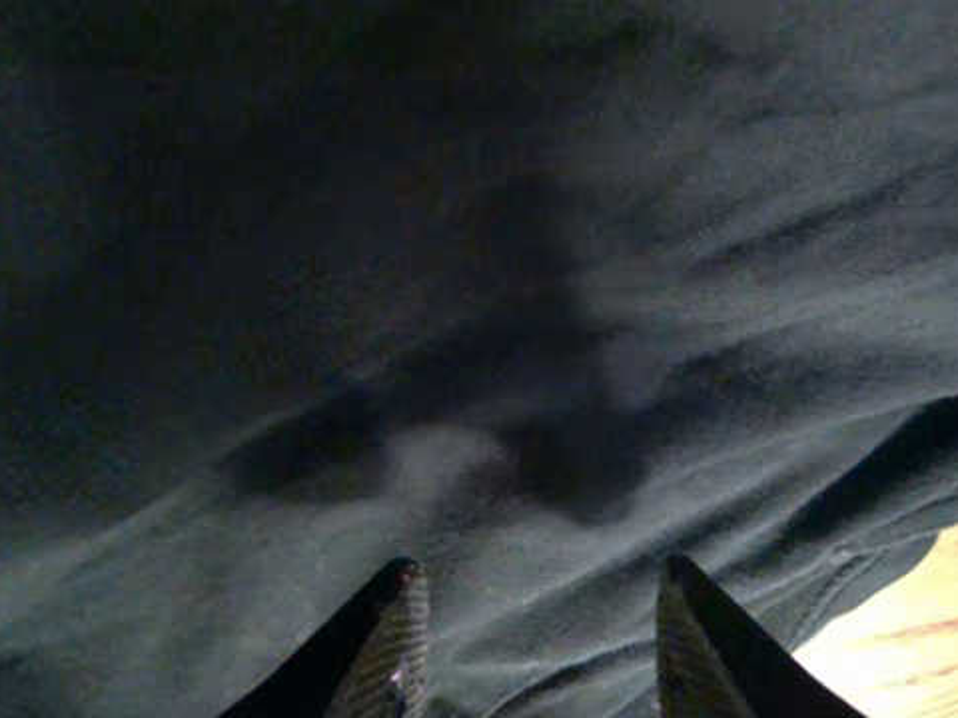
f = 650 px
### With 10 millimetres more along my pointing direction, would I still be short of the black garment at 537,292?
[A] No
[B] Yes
B

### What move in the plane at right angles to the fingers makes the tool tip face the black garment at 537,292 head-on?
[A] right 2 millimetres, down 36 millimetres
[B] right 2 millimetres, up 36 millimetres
B

